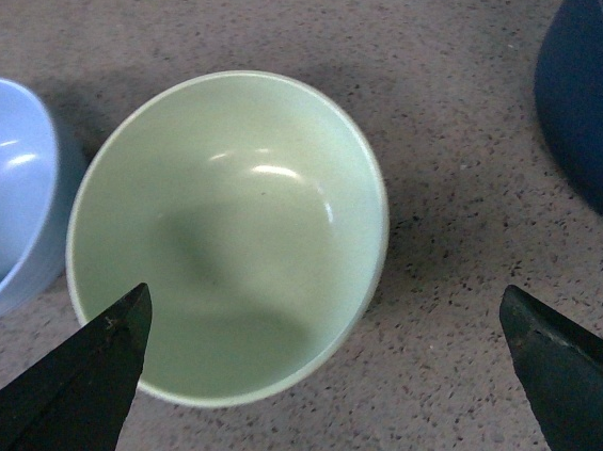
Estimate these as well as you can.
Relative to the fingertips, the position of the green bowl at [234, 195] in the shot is higher.
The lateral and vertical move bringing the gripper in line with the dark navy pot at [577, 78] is 98mm to the right and 32mm up.
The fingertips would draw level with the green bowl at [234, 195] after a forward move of 117mm.
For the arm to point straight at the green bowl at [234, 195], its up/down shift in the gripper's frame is 39mm down.
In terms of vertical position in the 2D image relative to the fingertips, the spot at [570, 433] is further down.
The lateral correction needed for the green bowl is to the left.
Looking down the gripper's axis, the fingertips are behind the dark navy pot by 77mm.
